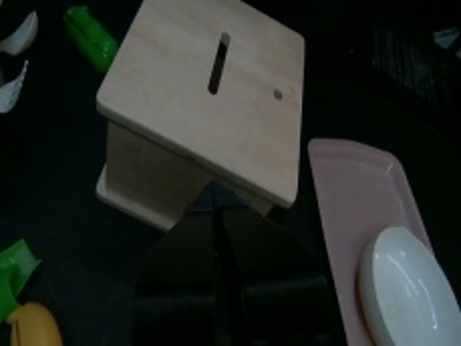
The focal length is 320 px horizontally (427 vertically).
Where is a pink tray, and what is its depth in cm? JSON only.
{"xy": [349, 274], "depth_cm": 32.8}
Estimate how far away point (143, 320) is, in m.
0.071
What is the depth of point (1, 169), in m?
0.286
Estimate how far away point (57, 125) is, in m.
0.320
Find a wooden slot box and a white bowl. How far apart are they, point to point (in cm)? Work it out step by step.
Wooden slot box: pixel (200, 81), depth ≈ 24.8 cm
White bowl: pixel (415, 298), depth ≈ 31.9 cm
Offset across the image ≈ 26.8 cm
Depth offset = 31.9 - 24.8 = 7.1 cm
Distance = sqrt(offset across the image^2 + depth offset^2) = sqrt(26.8^2 + 7.1^2) = 27.7 cm
